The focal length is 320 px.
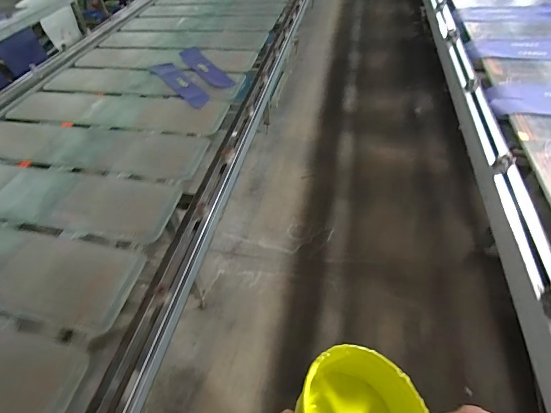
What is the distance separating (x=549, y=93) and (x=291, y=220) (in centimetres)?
102.3

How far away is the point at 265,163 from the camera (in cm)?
189.3

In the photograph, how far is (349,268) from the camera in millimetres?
1429

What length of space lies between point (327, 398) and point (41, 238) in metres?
0.74

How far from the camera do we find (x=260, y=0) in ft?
5.38

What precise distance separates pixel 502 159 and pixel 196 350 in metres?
1.14

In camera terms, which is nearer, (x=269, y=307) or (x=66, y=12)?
(x=269, y=307)

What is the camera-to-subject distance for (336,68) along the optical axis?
2463 millimetres

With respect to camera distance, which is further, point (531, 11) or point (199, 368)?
point (531, 11)

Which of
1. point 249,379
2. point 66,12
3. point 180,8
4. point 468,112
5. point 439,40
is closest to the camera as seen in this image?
point 468,112

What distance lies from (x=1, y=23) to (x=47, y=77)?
779mm

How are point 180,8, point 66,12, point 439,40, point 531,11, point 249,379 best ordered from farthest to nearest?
point 66,12 > point 180,8 > point 531,11 > point 439,40 > point 249,379

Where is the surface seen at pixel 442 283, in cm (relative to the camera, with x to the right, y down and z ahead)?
(69.6, 32.4, 141.7)

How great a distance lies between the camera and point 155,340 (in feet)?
1.81

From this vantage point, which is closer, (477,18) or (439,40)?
(439,40)

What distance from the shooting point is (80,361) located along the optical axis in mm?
536

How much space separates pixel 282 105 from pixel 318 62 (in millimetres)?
615

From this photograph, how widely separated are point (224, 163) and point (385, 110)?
1.67m

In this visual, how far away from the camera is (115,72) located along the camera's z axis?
48.44 inches

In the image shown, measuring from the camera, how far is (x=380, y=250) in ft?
5.21

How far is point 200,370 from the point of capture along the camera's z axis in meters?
1.16

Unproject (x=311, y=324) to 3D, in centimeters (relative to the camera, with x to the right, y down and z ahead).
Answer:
(14.1, 47.3, 129.7)

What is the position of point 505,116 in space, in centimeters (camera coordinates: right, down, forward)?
(66.1, -26.0, 99.5)
